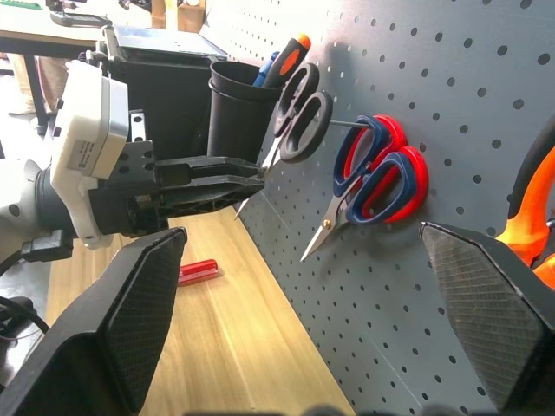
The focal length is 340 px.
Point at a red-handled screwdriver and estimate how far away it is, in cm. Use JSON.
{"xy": [288, 61], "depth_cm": 34.9}
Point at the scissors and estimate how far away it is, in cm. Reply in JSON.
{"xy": [362, 178], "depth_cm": 27.2}
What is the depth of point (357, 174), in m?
0.274
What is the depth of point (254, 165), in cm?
25.2
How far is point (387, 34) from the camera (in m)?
0.271
